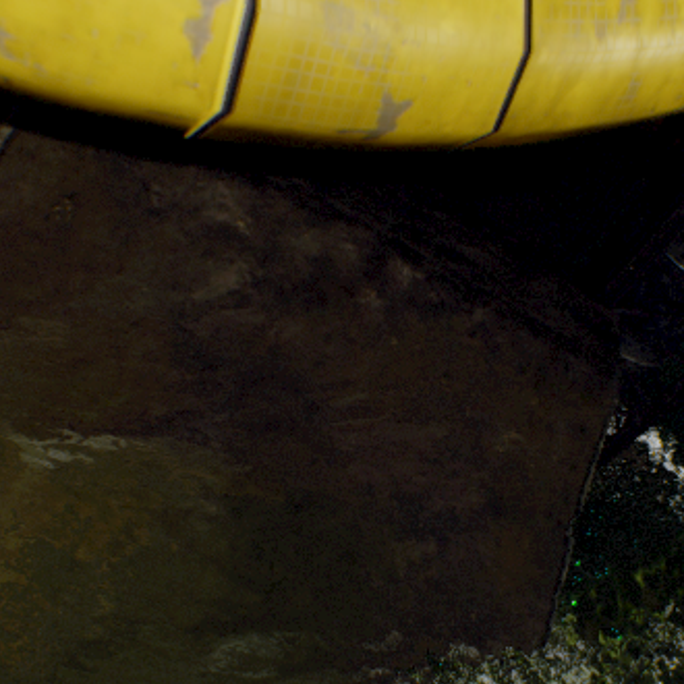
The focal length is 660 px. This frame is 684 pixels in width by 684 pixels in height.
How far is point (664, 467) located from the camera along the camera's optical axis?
5.08 m

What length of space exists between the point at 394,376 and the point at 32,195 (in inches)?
31.9

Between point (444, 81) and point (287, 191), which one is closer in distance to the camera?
point (444, 81)

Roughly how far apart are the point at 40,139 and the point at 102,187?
14 cm

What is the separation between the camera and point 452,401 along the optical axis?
1529mm

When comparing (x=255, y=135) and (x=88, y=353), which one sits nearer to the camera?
(x=255, y=135)

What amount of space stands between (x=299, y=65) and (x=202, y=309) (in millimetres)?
606

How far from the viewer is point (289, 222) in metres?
1.56

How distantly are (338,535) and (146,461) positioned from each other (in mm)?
403

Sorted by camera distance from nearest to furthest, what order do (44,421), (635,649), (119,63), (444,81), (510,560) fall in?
(119,63), (444,81), (44,421), (510,560), (635,649)

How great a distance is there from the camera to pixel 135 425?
1341 millimetres

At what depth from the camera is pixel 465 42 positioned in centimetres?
108

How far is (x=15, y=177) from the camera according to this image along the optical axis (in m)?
1.47

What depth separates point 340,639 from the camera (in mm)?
1223

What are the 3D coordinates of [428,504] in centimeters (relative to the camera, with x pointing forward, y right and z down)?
(142, 19, 37)

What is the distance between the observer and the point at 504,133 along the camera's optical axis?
50.0 inches

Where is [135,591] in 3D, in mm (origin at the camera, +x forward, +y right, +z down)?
(1167, -355, 444)

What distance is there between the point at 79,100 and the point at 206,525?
0.73 metres

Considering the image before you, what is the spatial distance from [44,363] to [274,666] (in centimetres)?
71

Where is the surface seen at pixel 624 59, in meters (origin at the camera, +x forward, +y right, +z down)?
(1.22, 0.52, -0.50)

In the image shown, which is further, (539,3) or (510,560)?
(510,560)

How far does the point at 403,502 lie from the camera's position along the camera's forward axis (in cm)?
141

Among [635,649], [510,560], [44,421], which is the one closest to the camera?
[44,421]
